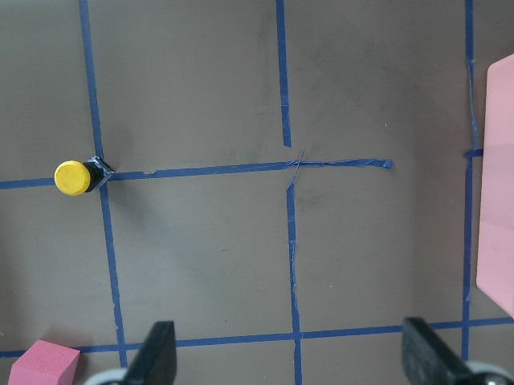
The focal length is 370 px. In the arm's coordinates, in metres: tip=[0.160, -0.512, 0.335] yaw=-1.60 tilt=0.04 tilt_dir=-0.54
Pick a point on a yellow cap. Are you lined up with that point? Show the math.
Yellow cap: pixel (72, 176)
Where the gripper would land: (265, 219)
Gap right in the picture: about -0.211 m
Gap up in the picture: about 0.063 m
Picture right, in the arm's axes = (cos(yaw), sin(yaw)) = (cos(-1.60), sin(-1.60)) = (-0.029, -1.000)
Picture up, in the arm's axes = (-sin(yaw), cos(yaw)) = (1.000, -0.029)
Move = gap right * picture right + gap up * picture up = -0.211 * (-0.029, -1.000) + 0.063 * (1.000, -0.029) = (0.069, 0.209) m
New position = tip + move = (0.160, -0.512) + (0.069, 0.209) = (0.229, -0.303) m
Distance to move = sqrt(0.069^2 + 0.209^2) = 0.220 m
Lined up (within 0.02 m)? 0.220 >= 0.02, so no
